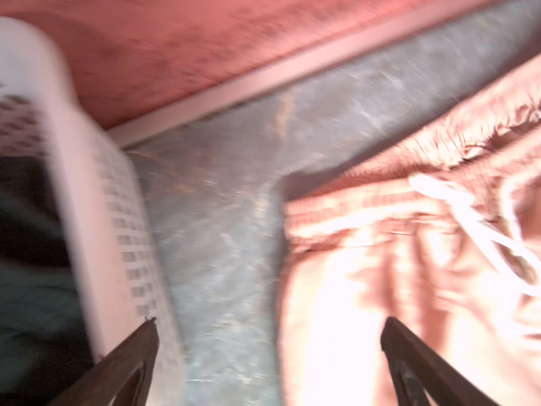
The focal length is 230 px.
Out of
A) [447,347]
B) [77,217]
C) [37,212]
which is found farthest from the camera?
[447,347]

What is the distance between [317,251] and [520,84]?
8.24 inches

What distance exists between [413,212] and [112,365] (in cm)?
18.5

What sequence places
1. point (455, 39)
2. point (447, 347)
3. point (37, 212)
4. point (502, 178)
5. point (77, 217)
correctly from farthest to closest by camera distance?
point (455, 39) > point (502, 178) > point (447, 347) > point (37, 212) > point (77, 217)

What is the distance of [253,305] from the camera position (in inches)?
7.62

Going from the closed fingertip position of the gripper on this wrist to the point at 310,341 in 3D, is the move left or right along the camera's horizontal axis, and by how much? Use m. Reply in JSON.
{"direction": "right", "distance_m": 0.029}

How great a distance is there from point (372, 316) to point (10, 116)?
0.881 ft

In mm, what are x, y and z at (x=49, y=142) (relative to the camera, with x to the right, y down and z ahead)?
(-100, -26, 102)

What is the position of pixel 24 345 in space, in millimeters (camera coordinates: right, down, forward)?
(-142, 77, 132)

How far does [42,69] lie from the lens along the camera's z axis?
0.354 feet

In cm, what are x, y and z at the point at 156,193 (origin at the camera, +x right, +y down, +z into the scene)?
(-10.4, -0.9, 20.8)

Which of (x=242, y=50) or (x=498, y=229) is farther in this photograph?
(x=242, y=50)

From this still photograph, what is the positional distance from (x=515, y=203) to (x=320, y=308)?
162 mm

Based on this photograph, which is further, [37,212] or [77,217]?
[37,212]

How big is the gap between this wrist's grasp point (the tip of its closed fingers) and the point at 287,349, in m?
0.088

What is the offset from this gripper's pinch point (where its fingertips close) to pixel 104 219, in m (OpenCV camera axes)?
(-0.073, -0.043, 0.008)

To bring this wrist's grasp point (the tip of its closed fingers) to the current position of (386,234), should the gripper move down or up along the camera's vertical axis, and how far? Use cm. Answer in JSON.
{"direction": "up", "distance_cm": 2.8}

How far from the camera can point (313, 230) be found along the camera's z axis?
0.550 feet

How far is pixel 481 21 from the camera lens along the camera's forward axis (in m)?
0.193

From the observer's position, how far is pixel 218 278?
198 mm

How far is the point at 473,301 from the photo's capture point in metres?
0.153

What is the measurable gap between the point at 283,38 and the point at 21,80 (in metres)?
0.181

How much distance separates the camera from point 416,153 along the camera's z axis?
18.4 centimetres

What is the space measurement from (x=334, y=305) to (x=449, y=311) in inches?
2.95

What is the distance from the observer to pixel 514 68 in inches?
7.40

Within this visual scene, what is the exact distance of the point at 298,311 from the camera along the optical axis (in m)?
0.165

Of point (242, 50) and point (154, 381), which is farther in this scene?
point (242, 50)
